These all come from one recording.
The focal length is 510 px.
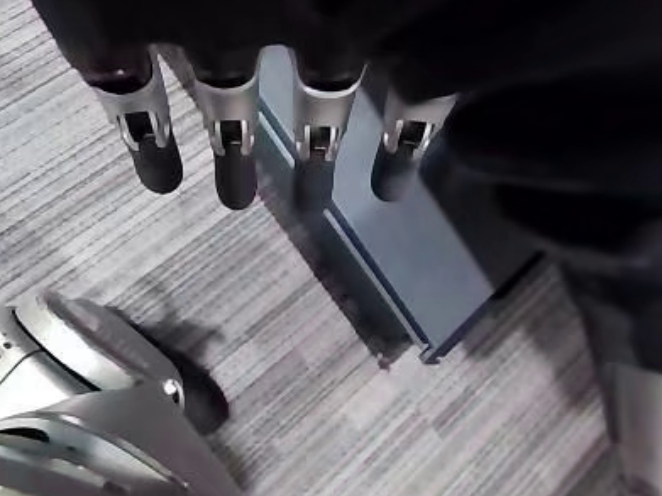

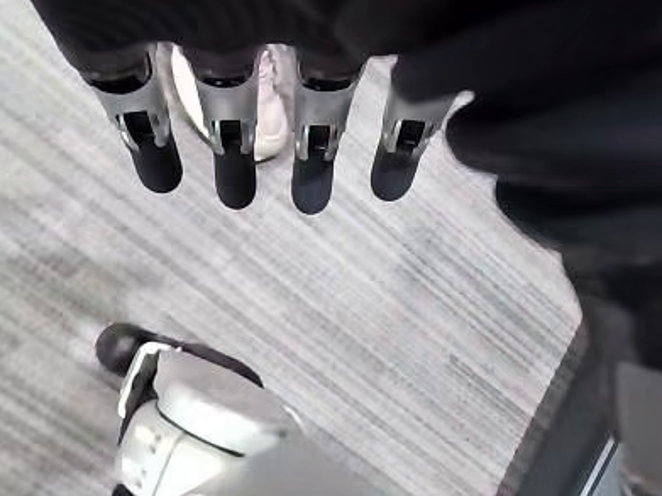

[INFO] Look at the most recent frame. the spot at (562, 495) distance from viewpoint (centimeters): 55.1
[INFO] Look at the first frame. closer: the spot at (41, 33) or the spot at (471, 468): spot at (41, 33)
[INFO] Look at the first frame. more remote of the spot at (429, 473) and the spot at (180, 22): spot at (429, 473)
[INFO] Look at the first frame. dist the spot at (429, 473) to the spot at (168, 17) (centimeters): 65.0
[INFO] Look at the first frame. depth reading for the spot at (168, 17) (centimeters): 8.2
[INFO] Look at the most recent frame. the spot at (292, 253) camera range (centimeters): 61.7
